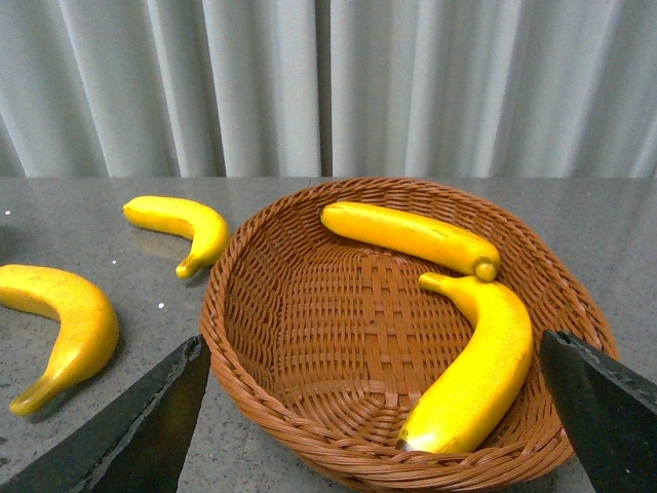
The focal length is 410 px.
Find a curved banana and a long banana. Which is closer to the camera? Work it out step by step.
Curved banana: at (455, 415), depth ≈ 21.1 cm
Long banana: at (434, 240), depth ≈ 37.0 cm
Comparison: 21.1 < 37.0
Answer: curved banana
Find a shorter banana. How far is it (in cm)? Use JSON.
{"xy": [190, 220], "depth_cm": 44.8}
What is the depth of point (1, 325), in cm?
34.9
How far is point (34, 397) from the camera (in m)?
0.261
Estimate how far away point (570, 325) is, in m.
0.261
